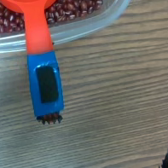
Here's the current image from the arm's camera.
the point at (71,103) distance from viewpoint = 12.0 in
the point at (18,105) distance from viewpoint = 11.5 in
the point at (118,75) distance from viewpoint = 12.3 in
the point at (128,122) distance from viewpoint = 12.7 in
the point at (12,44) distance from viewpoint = 8.2 in
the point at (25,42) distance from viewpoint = 8.3 in
